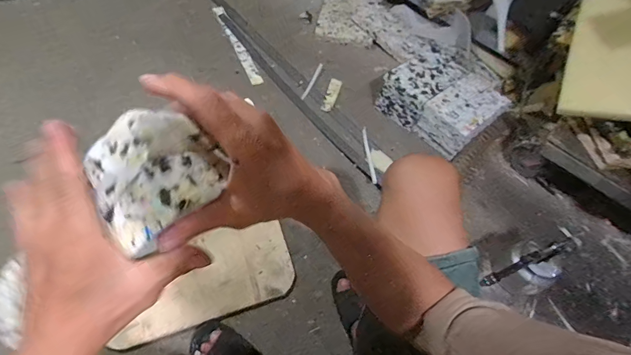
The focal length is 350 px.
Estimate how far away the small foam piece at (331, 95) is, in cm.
112.2
